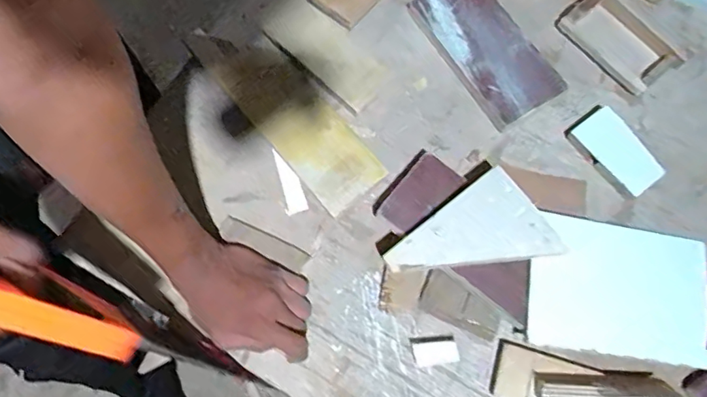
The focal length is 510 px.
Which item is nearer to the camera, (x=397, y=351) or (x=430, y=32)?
(x=397, y=351)

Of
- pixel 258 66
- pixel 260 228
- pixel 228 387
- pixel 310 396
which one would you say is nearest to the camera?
pixel 310 396

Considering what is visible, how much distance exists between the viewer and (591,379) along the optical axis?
19.00 inches

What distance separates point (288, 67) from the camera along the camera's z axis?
608 mm

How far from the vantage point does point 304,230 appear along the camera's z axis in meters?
0.56

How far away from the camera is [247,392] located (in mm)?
1171

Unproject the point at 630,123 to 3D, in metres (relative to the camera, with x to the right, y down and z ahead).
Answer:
(0.316, -0.085, 0.581)

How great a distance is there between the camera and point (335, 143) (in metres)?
0.57

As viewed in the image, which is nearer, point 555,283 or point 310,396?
point 310,396

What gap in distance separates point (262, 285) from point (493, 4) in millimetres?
433

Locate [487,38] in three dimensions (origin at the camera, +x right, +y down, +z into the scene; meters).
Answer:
(0.157, -0.188, 0.597)

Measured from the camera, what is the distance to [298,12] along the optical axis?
0.62 meters

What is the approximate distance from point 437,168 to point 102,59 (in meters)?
0.35

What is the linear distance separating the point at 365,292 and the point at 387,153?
15.9 centimetres

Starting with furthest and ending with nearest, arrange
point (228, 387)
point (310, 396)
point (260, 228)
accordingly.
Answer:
1. point (228, 387)
2. point (260, 228)
3. point (310, 396)

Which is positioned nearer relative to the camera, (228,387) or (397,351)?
(397,351)

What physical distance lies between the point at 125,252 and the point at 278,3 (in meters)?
0.35

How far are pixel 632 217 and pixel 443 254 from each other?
228 millimetres

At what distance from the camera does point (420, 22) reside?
2.030 ft

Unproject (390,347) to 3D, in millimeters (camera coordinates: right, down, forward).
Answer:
(38, 151, 518)

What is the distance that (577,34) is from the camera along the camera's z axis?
612mm

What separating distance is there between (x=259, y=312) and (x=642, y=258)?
401 millimetres

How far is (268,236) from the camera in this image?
1.821ft
